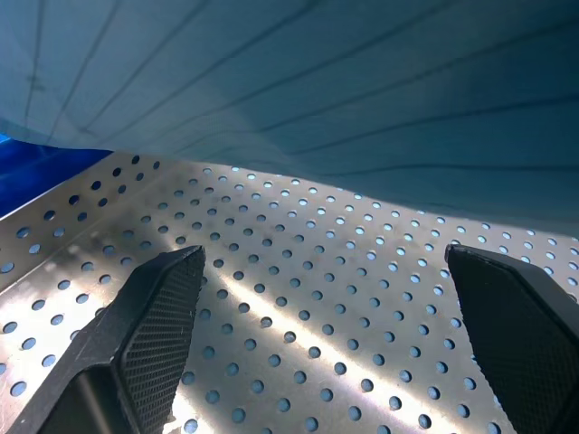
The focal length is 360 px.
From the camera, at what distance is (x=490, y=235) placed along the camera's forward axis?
267 millimetres

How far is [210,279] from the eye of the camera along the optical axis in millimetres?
217

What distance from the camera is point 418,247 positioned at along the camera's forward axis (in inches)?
9.89

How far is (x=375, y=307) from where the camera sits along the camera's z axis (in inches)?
8.48

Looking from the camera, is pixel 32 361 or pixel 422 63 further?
pixel 32 361

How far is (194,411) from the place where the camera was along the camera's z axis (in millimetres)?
167

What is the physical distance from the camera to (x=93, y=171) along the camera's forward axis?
0.705ft

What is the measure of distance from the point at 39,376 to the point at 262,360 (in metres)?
0.108

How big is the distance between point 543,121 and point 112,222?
244 millimetres

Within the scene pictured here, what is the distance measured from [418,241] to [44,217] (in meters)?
0.239

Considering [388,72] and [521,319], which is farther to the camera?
[521,319]

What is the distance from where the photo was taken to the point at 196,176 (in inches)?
10.81

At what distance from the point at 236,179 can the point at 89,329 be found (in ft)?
0.718

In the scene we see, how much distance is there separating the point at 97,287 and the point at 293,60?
0.198 metres

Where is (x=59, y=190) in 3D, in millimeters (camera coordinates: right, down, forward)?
(-130, -15, 200)

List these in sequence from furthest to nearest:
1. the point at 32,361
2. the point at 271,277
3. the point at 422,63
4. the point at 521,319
the point at 271,277 > the point at 32,361 > the point at 521,319 > the point at 422,63

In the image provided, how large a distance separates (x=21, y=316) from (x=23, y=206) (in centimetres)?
5.9

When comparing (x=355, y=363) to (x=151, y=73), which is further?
(x=355, y=363)

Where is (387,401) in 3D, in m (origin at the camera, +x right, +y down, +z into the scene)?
(0.051, 0.094, 0.180)

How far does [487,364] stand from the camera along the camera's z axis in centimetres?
8.1

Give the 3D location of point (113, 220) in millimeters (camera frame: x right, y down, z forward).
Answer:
(-117, 2, 239)

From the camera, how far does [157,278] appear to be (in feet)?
0.244

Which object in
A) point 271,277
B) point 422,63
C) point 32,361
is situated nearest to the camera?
point 422,63
